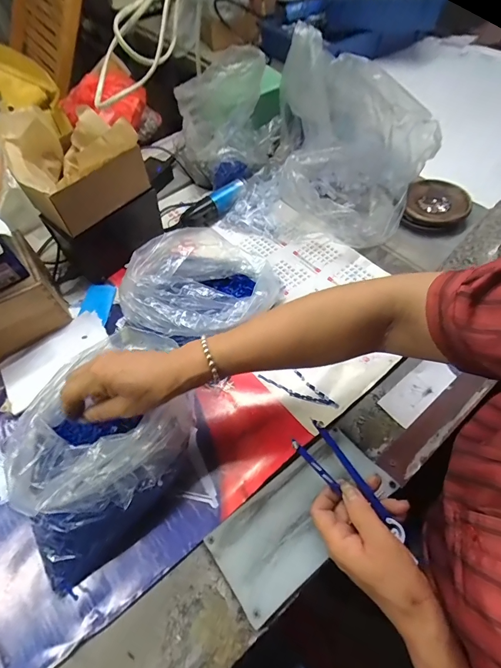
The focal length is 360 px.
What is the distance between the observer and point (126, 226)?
1.919 ft

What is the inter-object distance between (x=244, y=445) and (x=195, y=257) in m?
0.28

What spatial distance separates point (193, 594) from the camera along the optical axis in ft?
1.20

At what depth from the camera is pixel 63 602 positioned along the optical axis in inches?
14.50

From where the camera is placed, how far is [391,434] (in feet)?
1.44

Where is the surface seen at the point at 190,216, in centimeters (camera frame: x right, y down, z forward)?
(-10.9, -21.2, 65.4)

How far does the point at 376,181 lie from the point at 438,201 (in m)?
0.12

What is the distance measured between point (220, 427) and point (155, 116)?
764 mm

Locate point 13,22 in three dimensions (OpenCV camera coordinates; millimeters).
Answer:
(-891, -1172, 1363)

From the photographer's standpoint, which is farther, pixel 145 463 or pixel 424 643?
pixel 145 463

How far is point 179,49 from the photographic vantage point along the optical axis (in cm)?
117.0

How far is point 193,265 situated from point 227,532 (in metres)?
0.36

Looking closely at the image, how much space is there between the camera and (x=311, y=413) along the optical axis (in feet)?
1.50

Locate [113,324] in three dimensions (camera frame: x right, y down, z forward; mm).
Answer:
(-212, -14, 558)

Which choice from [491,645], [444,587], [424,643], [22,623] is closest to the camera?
[491,645]

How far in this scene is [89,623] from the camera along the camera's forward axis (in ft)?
1.17

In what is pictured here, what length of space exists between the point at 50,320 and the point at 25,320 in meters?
0.03

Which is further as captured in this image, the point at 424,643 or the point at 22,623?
the point at 22,623

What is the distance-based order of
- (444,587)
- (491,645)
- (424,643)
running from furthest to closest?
1. (444,587)
2. (424,643)
3. (491,645)

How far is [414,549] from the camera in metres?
0.45

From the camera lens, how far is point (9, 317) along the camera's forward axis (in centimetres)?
50.0

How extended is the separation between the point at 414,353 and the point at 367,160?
0.44 m

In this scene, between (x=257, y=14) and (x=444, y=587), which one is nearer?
(x=444, y=587)
